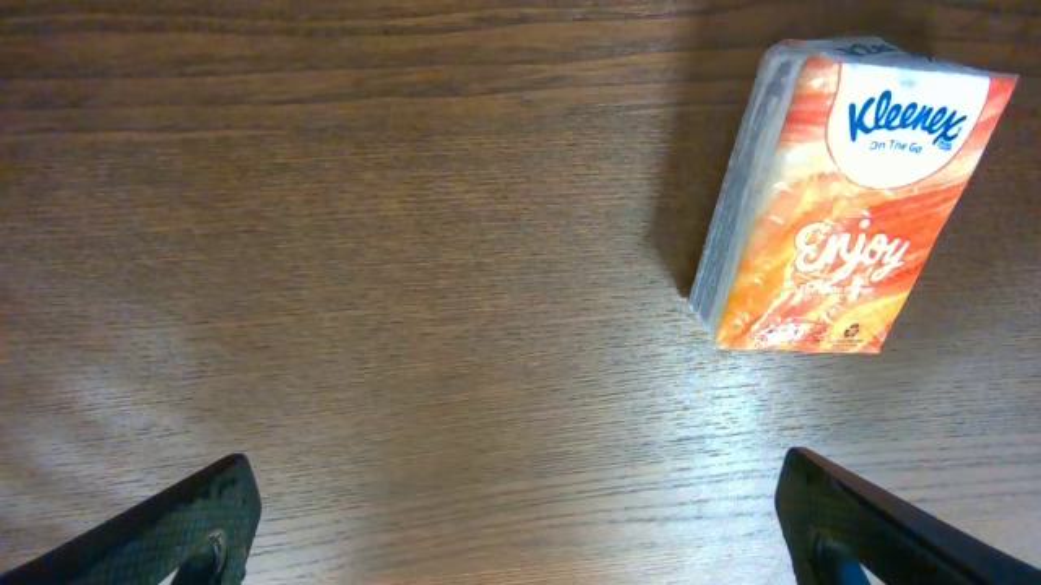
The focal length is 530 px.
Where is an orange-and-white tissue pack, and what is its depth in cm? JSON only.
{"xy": [869, 122], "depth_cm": 11.4}
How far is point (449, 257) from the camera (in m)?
0.150
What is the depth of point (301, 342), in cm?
15.7
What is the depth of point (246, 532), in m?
0.091
